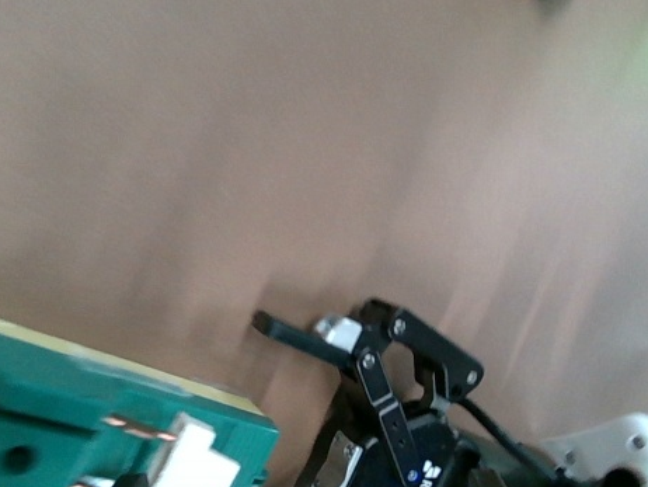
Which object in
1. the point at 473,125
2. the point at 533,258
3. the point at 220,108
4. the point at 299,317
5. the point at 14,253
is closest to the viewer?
the point at 14,253

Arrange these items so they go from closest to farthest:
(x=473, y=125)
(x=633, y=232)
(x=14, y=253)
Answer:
(x=14, y=253), (x=473, y=125), (x=633, y=232)

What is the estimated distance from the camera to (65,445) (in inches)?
5.82

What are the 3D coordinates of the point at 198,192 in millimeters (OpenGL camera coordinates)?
(-46, 18, -204)

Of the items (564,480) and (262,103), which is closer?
(262,103)

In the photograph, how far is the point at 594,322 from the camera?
37.3cm

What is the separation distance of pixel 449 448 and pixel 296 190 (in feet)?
0.430

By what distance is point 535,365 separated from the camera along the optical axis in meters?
0.343

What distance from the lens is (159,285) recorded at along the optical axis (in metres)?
0.202

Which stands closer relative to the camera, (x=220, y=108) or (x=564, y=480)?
(x=220, y=108)

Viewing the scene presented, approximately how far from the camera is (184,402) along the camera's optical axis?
0.185m

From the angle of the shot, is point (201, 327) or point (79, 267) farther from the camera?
point (201, 327)

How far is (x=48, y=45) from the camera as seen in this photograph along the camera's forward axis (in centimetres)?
17.1

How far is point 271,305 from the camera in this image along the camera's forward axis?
229 millimetres

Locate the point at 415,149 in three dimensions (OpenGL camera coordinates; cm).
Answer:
(4.3, 4.4, -25.7)

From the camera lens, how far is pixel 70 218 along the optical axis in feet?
0.600

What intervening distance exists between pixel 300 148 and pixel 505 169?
12.8 cm

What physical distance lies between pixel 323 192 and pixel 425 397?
0.341 feet

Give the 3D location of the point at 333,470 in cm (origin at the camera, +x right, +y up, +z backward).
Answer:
(0.4, -9.8, -22.7)

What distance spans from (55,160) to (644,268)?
0.396 meters

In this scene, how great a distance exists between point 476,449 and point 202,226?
15.8 centimetres

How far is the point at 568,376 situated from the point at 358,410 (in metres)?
0.205

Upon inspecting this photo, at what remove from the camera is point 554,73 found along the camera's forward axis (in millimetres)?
300
